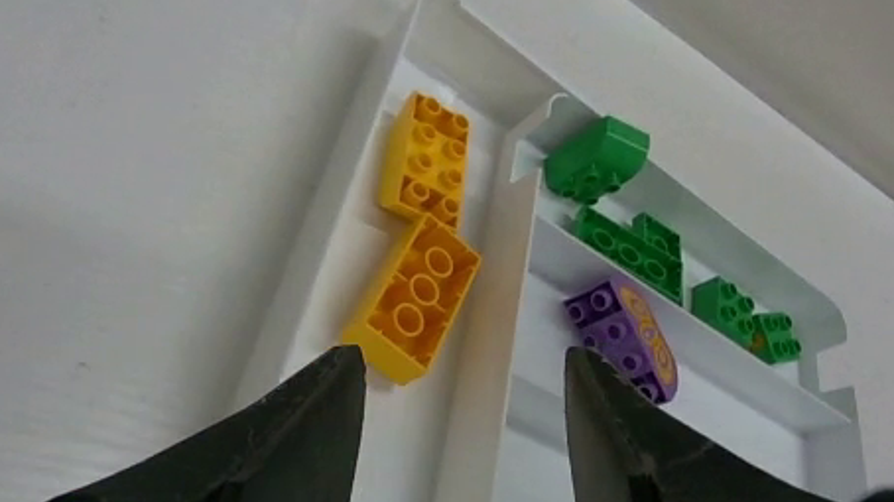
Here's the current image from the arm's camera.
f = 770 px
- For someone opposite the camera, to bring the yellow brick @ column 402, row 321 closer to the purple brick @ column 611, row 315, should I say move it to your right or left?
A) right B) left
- B
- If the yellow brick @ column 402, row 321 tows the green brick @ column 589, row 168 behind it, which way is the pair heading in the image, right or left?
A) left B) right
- A
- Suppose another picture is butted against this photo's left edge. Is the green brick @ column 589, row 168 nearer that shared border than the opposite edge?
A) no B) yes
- A
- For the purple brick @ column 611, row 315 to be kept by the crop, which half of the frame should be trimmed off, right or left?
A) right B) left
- B
